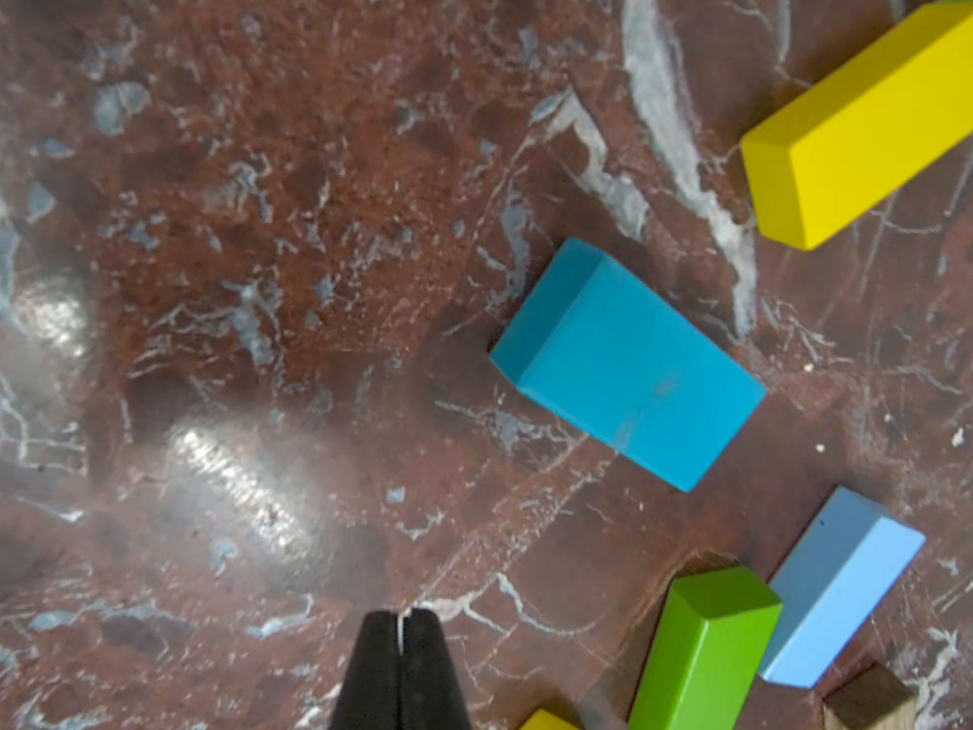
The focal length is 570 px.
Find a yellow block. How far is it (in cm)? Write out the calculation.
Position in the image: (861, 132)
Endpoints: (838, 68), (914, 174)
Size in pixels = sqrt((914 - 838)^2 + (174 - 68)^2) = 130 px
Actual size ≈ 2.8 cm
Depth = focal length * actual size / size in pixels = 570 * 2.8 / 130 = 12.3 cm
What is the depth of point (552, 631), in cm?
16.2
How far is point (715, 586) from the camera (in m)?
0.168
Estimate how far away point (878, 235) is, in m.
0.145
